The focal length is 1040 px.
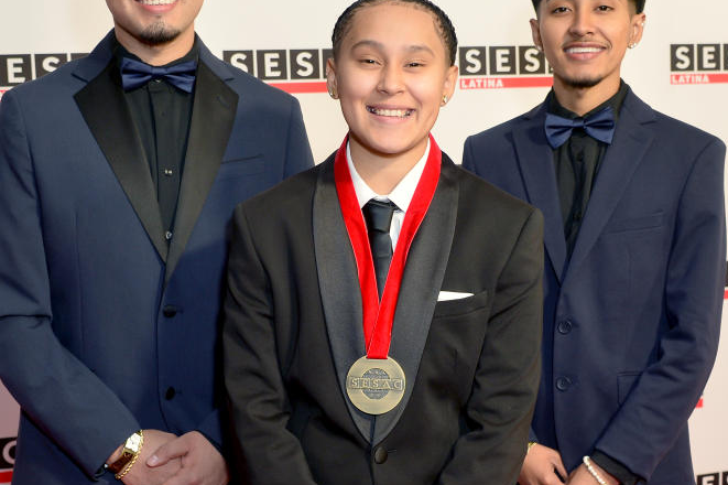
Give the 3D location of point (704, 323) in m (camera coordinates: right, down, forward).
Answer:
(0.77, 0.19, 2.42)

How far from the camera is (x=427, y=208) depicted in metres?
1.94

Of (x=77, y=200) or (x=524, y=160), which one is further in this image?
(x=524, y=160)

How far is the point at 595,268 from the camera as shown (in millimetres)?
2426

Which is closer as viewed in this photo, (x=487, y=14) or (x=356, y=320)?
(x=356, y=320)

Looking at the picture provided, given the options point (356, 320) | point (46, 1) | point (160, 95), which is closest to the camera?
point (356, 320)

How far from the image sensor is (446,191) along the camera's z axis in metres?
1.97

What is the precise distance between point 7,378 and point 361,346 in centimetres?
75

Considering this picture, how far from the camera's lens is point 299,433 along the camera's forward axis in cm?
189

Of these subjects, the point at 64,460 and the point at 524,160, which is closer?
the point at 64,460

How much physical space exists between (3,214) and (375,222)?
2.51 ft

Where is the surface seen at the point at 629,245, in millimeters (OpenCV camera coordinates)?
(604, 8, 2427)

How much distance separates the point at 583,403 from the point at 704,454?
176cm

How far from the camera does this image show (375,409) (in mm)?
1817

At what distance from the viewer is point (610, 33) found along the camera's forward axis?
2.52 metres

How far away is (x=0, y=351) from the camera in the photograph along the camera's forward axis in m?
2.05

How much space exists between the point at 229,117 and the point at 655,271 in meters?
1.04

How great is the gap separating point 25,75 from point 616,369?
1.94 meters

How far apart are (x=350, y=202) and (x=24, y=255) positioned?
2.23 feet

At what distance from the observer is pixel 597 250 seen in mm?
2422

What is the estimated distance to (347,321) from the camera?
6.07 ft

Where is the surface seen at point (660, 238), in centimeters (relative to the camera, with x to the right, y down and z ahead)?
(68, -1, 244)

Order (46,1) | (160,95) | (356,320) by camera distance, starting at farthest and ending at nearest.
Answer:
(46,1) > (160,95) > (356,320)
